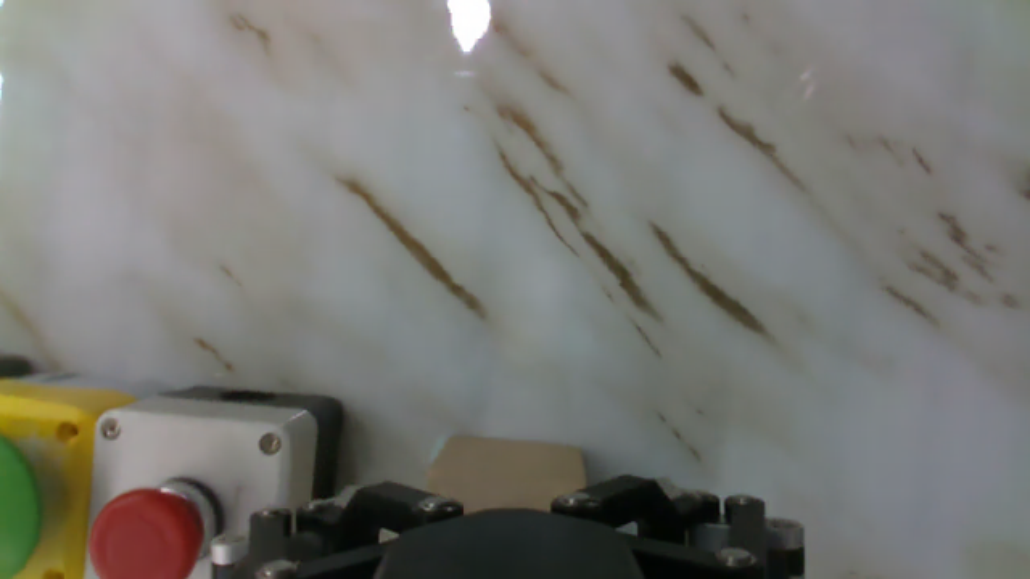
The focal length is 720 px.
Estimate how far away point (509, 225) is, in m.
0.323
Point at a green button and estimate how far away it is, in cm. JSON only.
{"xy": [20, 491], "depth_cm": 24.0}
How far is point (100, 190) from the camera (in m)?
0.329
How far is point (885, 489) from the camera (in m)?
0.316
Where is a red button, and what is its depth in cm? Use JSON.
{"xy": [148, 528], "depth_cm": 22.8}
